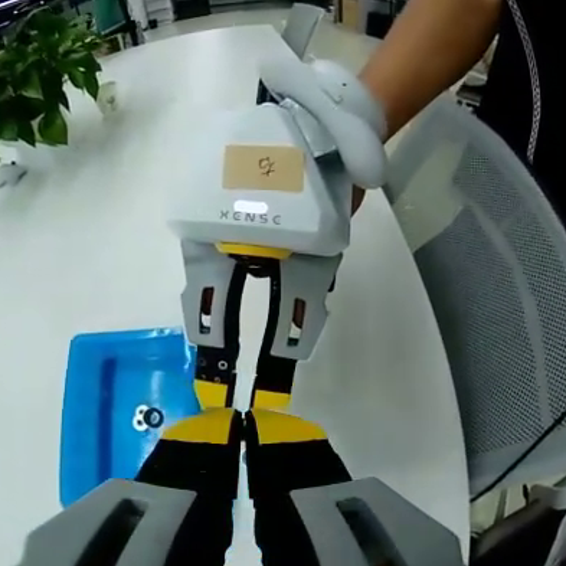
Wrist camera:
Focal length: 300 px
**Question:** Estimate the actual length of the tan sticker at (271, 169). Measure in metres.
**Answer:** 0.025 metres or so.

